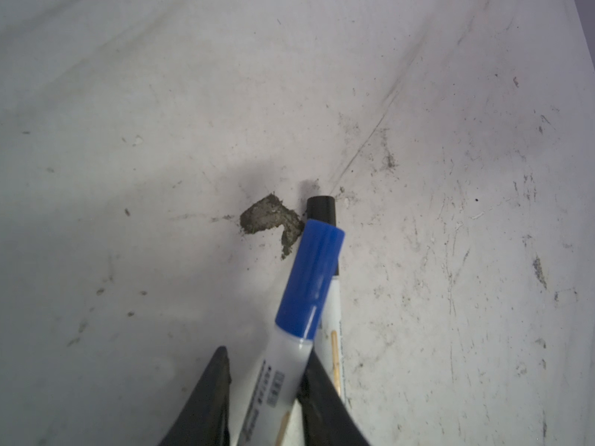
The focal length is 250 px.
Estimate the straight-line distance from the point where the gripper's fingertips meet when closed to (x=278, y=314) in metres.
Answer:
0.026

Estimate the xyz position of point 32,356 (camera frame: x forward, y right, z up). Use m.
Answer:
(0.068, -0.081, -0.038)

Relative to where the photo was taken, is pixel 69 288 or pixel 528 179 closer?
pixel 69 288

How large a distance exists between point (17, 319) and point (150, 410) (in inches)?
1.97

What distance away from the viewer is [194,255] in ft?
0.314

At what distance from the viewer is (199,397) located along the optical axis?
6.7 cm

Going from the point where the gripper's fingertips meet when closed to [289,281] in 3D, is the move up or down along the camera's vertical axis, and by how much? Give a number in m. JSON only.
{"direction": "up", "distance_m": 0.032}

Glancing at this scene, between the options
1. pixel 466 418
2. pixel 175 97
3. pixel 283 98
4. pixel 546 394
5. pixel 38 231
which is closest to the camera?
pixel 38 231

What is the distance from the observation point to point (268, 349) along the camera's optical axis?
8.1 centimetres

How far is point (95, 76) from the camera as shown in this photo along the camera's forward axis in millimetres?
84

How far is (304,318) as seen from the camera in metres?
0.080

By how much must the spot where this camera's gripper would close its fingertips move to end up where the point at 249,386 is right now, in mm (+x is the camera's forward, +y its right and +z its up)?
(8, -8, -13)

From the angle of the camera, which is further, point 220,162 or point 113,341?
point 220,162

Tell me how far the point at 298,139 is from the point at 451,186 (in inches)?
4.94

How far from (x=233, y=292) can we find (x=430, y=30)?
232 mm

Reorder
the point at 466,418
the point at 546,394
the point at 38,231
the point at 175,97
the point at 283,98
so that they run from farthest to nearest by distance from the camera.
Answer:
the point at 546,394 > the point at 466,418 > the point at 283,98 > the point at 175,97 > the point at 38,231

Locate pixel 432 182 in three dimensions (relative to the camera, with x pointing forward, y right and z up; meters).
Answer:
(0.181, 0.089, 0.026)

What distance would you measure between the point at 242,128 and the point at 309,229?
59 millimetres

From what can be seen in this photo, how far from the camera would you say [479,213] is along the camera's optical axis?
20.6 centimetres

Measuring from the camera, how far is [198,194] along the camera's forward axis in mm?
99

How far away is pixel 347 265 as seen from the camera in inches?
5.28

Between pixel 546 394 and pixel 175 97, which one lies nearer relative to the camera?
pixel 175 97

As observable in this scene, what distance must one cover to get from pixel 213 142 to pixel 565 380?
13.01 inches

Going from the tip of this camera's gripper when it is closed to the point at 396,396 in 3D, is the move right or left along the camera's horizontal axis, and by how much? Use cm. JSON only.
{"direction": "right", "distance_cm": 6.3}

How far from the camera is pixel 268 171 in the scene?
0.384 feet

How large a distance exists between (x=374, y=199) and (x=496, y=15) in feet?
0.862

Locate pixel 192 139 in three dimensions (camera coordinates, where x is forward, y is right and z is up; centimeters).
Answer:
(10.0, -4.4, 3.3)
